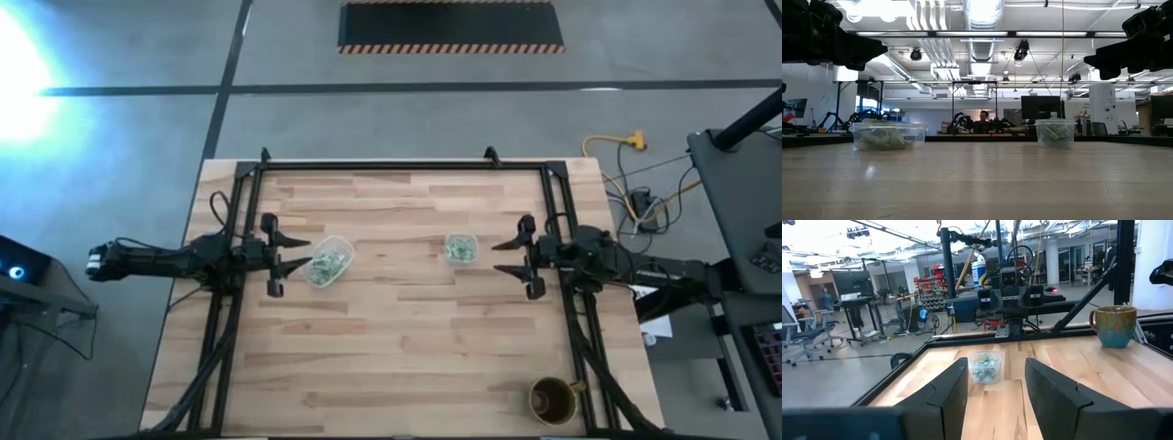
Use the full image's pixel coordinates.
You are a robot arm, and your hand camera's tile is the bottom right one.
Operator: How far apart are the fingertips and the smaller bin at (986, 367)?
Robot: About 323 millimeters
